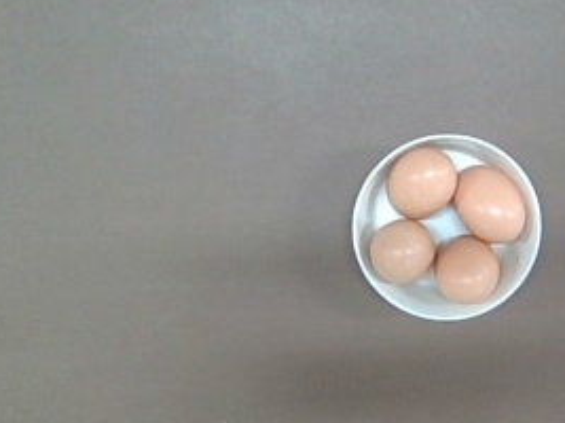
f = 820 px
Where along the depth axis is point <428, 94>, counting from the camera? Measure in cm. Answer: Around 54.4 cm
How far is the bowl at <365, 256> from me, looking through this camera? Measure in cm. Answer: Around 52.3 cm
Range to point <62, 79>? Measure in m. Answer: Around 0.573 m
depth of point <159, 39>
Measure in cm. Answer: Around 56.1 cm
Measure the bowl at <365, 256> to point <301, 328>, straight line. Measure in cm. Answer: Around 8.6 cm
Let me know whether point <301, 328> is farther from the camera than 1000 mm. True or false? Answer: False
